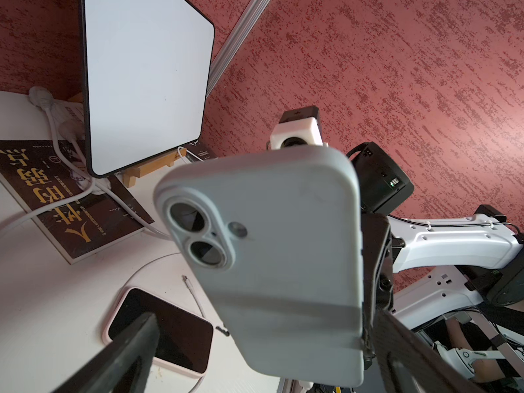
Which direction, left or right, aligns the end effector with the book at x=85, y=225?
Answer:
left
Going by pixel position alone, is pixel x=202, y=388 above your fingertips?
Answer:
no
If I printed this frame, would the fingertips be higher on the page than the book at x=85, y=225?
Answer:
no
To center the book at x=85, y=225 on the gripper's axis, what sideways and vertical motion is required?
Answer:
10.5 in to the left, then 3.9 in down
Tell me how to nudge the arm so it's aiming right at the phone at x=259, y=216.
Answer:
0.1 in to the left, then 2.0 in up
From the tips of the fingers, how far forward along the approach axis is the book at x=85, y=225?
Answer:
8.4 in
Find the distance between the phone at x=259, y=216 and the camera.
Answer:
2.8 in
